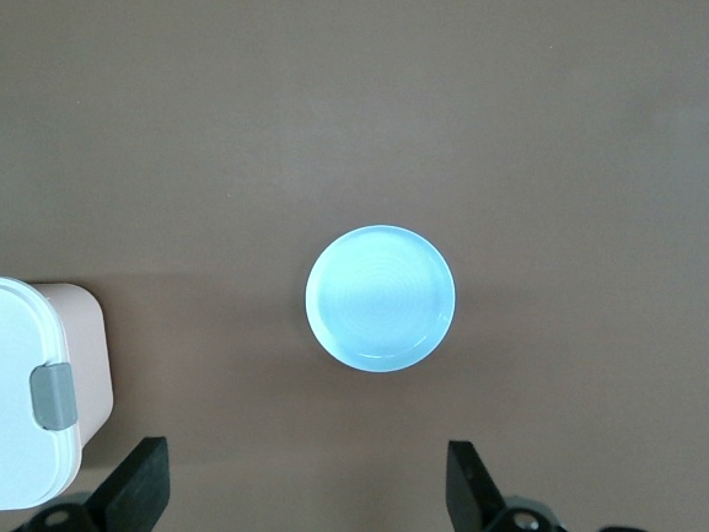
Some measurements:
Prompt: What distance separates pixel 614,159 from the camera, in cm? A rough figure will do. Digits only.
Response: 59

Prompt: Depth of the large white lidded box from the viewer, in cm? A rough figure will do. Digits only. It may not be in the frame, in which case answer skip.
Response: 45

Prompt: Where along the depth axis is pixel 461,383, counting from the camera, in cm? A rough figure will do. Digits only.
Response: 62

